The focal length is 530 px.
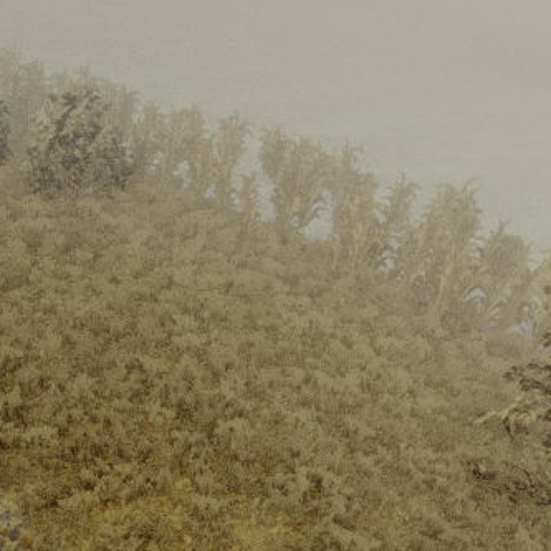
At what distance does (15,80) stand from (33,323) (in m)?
13.1

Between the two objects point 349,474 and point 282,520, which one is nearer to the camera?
point 282,520

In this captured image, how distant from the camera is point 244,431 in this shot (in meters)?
8.70

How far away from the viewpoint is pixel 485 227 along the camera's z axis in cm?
1871

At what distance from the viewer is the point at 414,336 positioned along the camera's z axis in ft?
39.5

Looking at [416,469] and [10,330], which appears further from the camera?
[10,330]

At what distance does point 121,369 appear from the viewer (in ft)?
29.0

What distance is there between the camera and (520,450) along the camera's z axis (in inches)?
379

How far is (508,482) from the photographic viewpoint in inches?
318

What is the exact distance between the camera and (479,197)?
21.1m

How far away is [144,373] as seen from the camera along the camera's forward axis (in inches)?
371

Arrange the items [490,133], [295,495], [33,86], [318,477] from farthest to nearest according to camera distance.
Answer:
[490,133] → [33,86] → [318,477] → [295,495]

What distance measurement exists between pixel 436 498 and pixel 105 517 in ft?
16.5

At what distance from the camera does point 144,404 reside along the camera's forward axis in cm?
852

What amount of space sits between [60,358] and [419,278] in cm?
815

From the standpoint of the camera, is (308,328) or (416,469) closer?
(416,469)

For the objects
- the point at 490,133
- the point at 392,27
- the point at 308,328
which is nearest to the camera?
the point at 308,328

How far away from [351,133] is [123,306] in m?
17.7

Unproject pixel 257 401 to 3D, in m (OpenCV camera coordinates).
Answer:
(-0.34, 2.20, 8.96)

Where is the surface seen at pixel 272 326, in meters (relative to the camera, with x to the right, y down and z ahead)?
(-0.12, 1.14, 11.21)

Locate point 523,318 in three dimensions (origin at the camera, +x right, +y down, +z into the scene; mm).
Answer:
(4908, 988, 11559)
